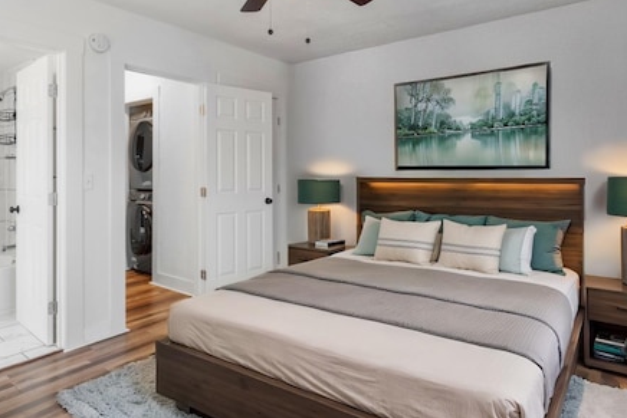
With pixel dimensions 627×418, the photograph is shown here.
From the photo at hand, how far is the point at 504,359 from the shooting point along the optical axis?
1.72 metres

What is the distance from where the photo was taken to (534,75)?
3.51 m

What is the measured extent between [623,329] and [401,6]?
2738mm

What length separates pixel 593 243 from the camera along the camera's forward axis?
338cm

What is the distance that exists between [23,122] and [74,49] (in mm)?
882

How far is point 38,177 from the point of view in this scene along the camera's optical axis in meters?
3.21

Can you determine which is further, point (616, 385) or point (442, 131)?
point (442, 131)

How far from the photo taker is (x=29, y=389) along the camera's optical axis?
260 centimetres

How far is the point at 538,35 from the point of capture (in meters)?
3.47

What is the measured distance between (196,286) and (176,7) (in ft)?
8.28

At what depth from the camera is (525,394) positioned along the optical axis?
5.06 feet

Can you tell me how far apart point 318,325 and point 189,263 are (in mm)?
2841

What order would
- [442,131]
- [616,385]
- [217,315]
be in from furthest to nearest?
[442,131]
[616,385]
[217,315]

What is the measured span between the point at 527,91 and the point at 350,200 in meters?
1.92

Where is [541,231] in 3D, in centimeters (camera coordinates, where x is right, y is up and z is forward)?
(164, -16, 325)

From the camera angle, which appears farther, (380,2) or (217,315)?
(380,2)

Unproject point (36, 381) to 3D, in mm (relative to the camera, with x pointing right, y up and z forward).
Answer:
(-1707, -1056, 2704)

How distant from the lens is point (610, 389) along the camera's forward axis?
2714 mm

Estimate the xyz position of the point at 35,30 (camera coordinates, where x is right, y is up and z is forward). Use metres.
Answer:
(-1.85, 1.19, 2.76)

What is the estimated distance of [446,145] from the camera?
3.96m

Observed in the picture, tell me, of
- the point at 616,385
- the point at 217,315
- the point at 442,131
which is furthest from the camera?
the point at 442,131

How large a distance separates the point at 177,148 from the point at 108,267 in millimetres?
1756

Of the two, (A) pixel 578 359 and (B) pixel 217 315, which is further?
(A) pixel 578 359
